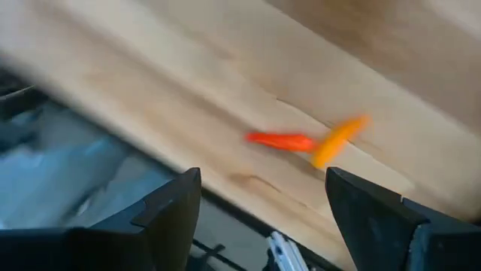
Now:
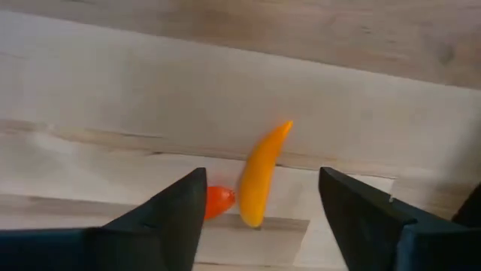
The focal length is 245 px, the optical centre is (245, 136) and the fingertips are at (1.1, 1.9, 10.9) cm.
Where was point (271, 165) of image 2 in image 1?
[346, 138]
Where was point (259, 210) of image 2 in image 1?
[325, 161]
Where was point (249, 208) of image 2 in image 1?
[321, 158]
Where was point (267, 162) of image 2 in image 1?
[343, 136]
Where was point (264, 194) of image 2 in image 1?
[331, 154]
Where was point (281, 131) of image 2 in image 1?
[360, 121]
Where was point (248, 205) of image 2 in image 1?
[321, 156]
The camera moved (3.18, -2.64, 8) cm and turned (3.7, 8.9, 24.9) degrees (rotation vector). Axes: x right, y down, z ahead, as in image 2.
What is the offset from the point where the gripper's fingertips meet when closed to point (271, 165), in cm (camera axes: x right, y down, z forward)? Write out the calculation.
Same point in image 1: (346, 138)
Lens distortion: small
Corrected for the turn = (346, 138) rotated by (-3.7, -8.9, -24.9) degrees = (300, 120)
Shift in y = 120 - 165 = -45 px
Pixels from centre = 120 - 136 = -16 px
Depth = (focal length * move down - pixels from centre * move ahead) / shift = (245 * (-2.64) - (-16) * 8) / (-45) = (-646.8 - (-128)) / (-45) = -518.8 / (-45) = 11.5 cm
Right of the camera = (x - centre x) * depth / focal length = (271 - 245) * 11.5 / 245 = 1.2 cm
Down from the camera = (y - centre y) * depth / focal length = (165 - 136) * 11.5 / 245 = 1.4 cm
Offset = (right, down, depth) - fingertips = (1.2, 1.4, 11.5) - (1.1, 1.9, 10.9) = (0.1, -0.5, 0.6) cm
Between the fingers? maybe
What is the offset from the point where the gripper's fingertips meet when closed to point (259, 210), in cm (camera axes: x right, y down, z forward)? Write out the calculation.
Same point in image 1: (325, 161)
Lens distortion: small
Corrected for the turn = (325, 161) rotated by (-3.7, -8.9, -24.9) degrees = (292, 148)
Shift in y = 148 - 210 = -62 px
Pixels from centre = 148 - 136 = 12 px
Depth = (focal length * move down - pixels from centre * move ahead) / shift = (245 * (-2.64) - 12 * 8) / (-62) = (-646.8 - 96) / (-62) = -742.8 / (-62) = 12.0 cm
Right of the camera = (x - centre x) * depth / focal length = (259 - 245) * 12.0 / 245 = 0.7 cm
Down from the camera = (y - centre y) * depth / focal length = (210 - 136) * 12.0 / 245 = 3.6 cm
Offset = (right, down, depth) - fingertips = (0.7, 3.6, 12.0) - (1.1, 1.9, 10.9) = (-0.4, 1.7, 1.1) cm
Between the fingers? no
